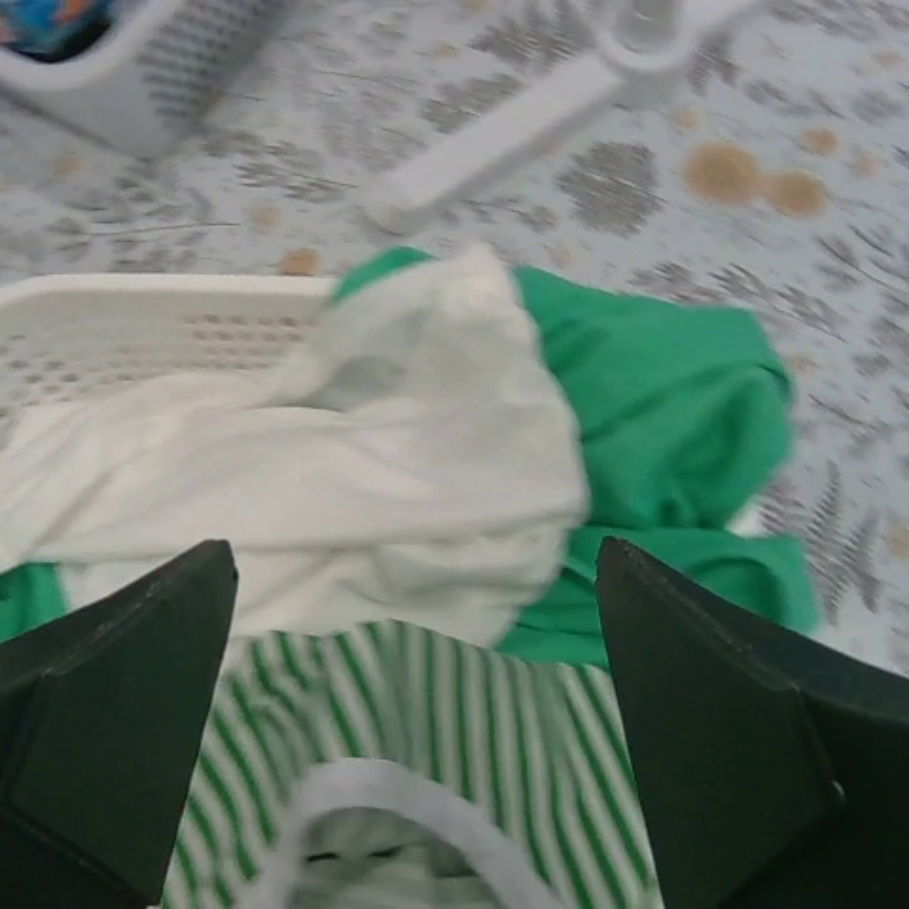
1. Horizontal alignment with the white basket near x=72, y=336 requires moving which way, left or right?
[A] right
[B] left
[B] left
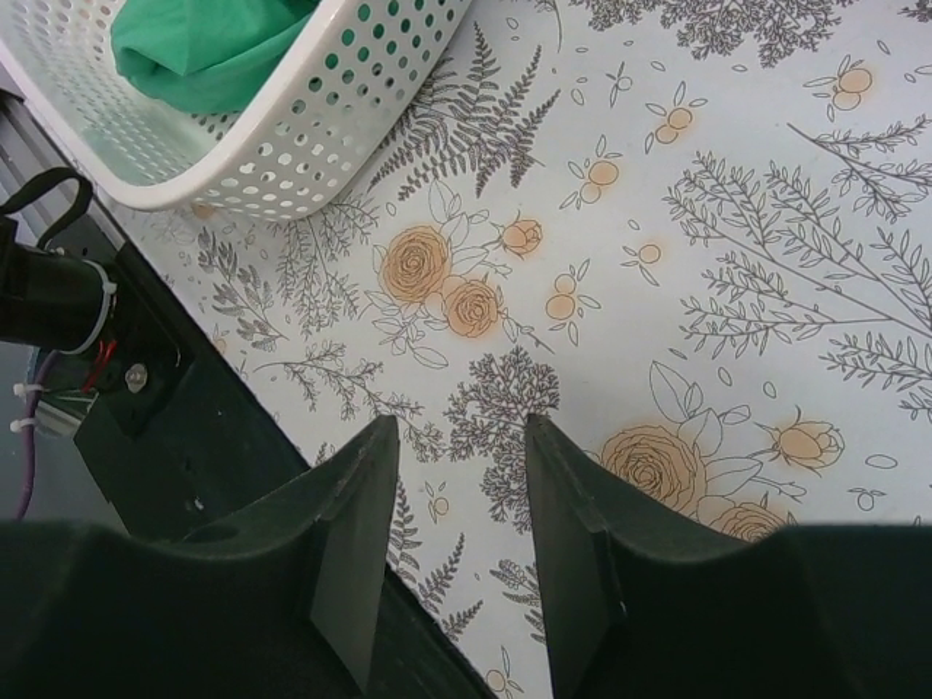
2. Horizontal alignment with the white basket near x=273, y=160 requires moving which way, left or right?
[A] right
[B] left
[B] left
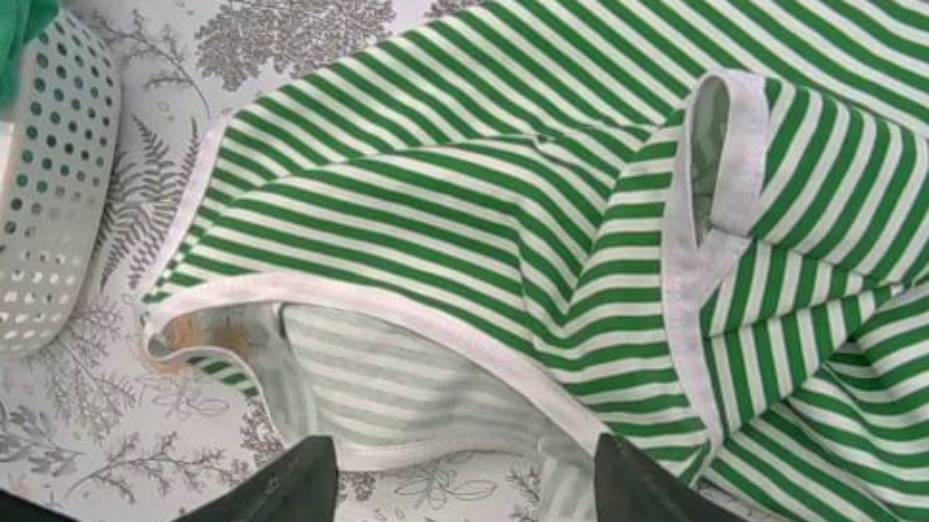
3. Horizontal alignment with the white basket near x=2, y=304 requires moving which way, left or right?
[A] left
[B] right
[A] left
